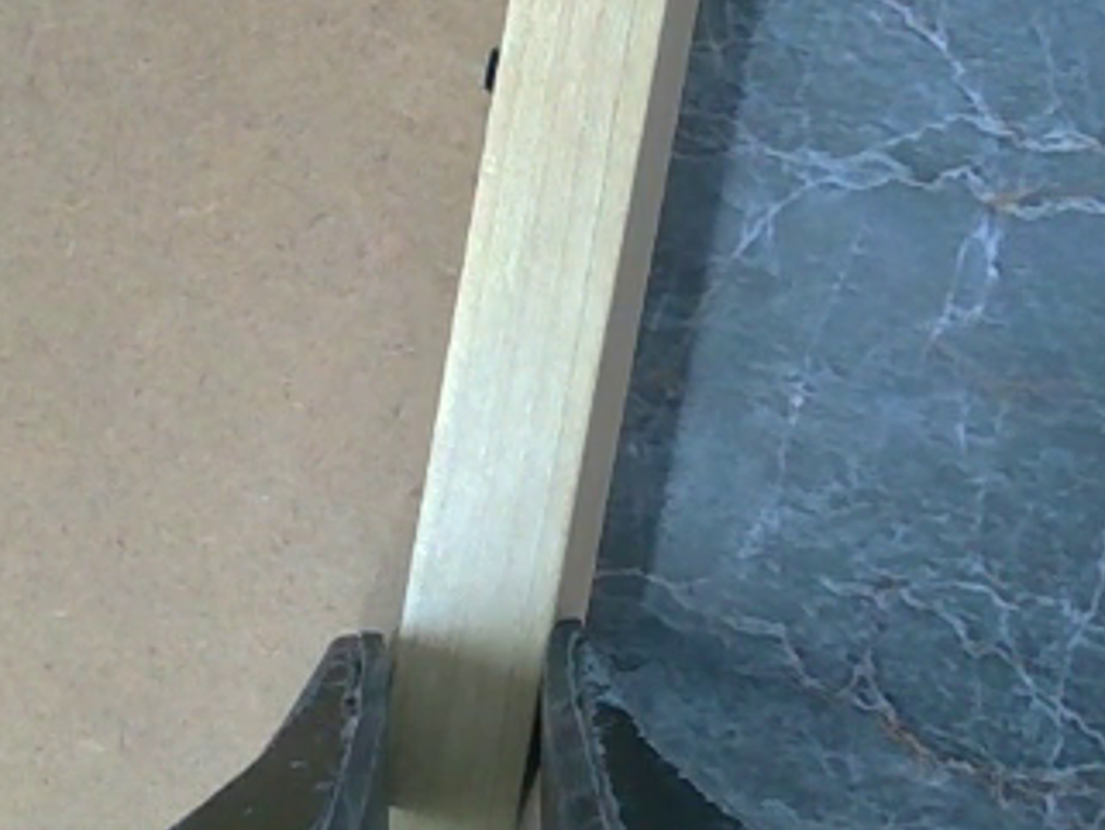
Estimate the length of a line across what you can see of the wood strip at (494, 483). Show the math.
True span ≈ 1.7 cm
Edge pixels: (426, 471), (599, 502)
Span in pixels = √((599 - 426)² + (502 - 471)²) = 176 px
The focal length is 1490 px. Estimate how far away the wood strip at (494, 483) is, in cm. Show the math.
Depth = focal length · true span / span in pixels = 1490 · 1.7 / 176 = 14.4 cm
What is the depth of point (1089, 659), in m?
0.142
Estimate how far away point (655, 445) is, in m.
0.153
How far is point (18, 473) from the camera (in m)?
0.168
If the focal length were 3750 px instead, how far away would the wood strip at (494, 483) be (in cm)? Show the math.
Depth = focal length · true span / span in pixels = 3750 · 1.7 / 176 = 36.2 cm
